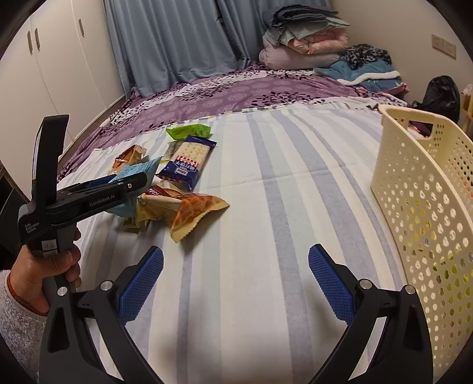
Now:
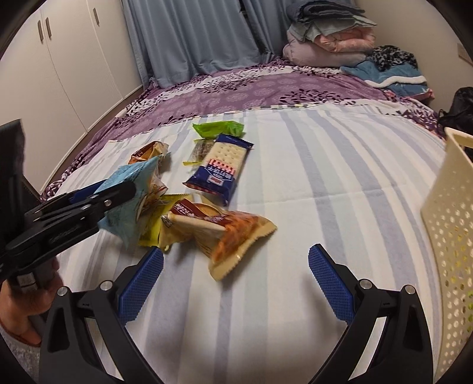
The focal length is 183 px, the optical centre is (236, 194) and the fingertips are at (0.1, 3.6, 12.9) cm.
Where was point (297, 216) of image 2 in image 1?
[247, 196]
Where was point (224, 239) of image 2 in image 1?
[180, 209]
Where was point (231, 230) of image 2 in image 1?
[186, 202]
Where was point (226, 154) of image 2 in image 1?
[192, 151]
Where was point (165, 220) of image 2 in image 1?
[140, 200]
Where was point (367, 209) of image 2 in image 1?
[312, 186]
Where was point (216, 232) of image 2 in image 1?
[175, 204]
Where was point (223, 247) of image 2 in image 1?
[180, 215]
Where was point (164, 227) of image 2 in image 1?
[140, 206]
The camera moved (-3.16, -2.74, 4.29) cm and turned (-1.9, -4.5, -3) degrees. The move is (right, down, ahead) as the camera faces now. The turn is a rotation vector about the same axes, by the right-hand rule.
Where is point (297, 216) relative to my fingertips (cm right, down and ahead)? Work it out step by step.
Match in image 1: (247, 196)
Lens distortion: too large to triangulate
Depth by eye: about 17.9 cm
Right of the camera: about 6.3 cm
Down from the camera: about 2.3 cm
Offset = (right, down, depth) - fingertips = (6.3, 2.3, 17.9) - (0.1, 3.6, 12.9) = (6.2, -1.3, 5.0) cm
Would the fingertips close on that exact spot? no
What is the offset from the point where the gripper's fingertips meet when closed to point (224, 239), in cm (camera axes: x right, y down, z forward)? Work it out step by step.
Match in image 1: (180, 209)
Lens distortion: small
With the camera's turn undone = (180, 209) rotated by (1.9, 4.5, 3) degrees = (195, 200)
Disparity in y = 200 - 239 = -39 px
Pixels from centre = 200 - 194 = 6 px
Depth = (focal length * move down - pixels from centre * move ahead) / disparity = (183 * (-2.74) - 6 * 4.29) / (-39) = (-501.42 - 25.74) / (-39) = -527.16 / (-39) = 13.5 cm
Right of the camera = (x - centre x) * depth / focal length = (224 - 236) * 13.5 / 183 = -0.9 cm
Down from the camera = (y - centre y) * depth / focal length = (239 - 194) * 13.5 / 183 = 3.3 cm
Offset = (right, down, depth) - fingertips = (-0.9, 3.3, 13.5) - (0.1, 3.6, 12.9) = (-1.0, -0.3, 0.6) cm
Would the fingertips close on that exact spot? maybe
